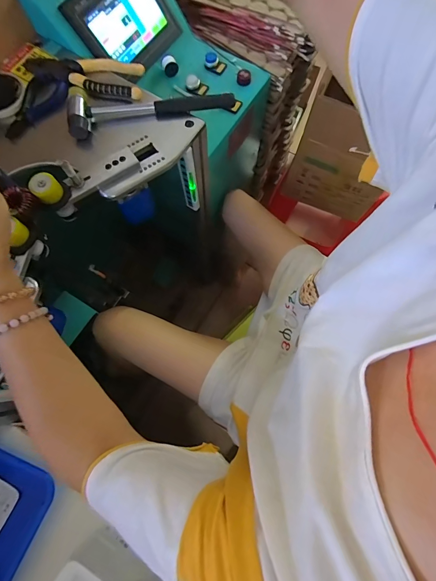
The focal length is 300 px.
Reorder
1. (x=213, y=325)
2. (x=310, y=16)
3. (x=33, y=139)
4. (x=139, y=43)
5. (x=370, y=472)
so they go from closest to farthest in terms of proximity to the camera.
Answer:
1. (x=370, y=472)
2. (x=310, y=16)
3. (x=33, y=139)
4. (x=139, y=43)
5. (x=213, y=325)

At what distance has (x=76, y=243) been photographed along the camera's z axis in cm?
96.5

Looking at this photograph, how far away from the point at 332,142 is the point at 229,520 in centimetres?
63.4

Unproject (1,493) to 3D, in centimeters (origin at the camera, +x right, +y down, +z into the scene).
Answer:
(-31.4, 29.5, 43.4)

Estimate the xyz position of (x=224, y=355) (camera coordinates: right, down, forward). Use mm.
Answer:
(13, 131, 602)

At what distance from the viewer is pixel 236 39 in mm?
675

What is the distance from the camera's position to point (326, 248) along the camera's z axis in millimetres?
1118

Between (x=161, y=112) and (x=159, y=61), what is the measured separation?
231mm

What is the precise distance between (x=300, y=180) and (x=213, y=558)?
2.371 ft

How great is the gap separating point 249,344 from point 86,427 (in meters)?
0.42

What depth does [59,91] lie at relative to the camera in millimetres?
490

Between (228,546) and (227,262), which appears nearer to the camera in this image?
(228,546)

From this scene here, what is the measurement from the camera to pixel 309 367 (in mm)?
262

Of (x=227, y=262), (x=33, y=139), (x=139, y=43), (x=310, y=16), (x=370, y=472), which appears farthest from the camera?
(x=227, y=262)

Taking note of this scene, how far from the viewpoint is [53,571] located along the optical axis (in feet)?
1.40

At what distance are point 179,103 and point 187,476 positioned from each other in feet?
1.68

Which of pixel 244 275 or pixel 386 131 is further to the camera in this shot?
pixel 244 275

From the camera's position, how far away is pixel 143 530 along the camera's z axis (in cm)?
22.0

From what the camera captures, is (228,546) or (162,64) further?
(162,64)

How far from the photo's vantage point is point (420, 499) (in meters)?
0.15

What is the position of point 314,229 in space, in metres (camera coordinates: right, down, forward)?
(0.398, -0.252, 1.235)

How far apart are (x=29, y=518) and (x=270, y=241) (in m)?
0.68

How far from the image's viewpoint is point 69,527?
456 mm
